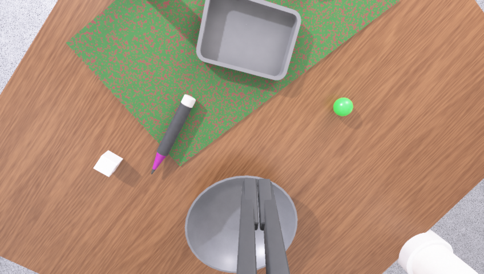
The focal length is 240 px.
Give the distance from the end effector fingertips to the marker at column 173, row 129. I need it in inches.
about 8.6 in
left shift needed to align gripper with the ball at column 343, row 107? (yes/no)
no
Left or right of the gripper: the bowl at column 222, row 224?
left
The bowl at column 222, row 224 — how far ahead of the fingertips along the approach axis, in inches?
about 4.5 in
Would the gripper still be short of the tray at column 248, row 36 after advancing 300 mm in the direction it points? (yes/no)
no
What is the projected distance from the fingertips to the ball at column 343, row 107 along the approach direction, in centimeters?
about 19.4 cm
